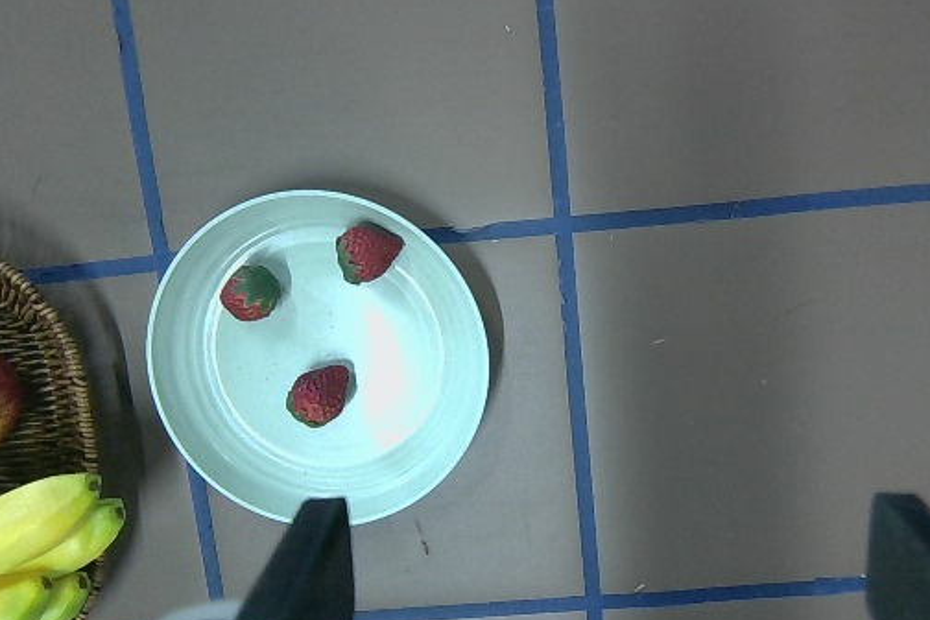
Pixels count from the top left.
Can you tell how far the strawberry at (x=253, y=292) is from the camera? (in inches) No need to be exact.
Looks like 19 inches.
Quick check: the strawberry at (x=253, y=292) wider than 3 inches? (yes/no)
no
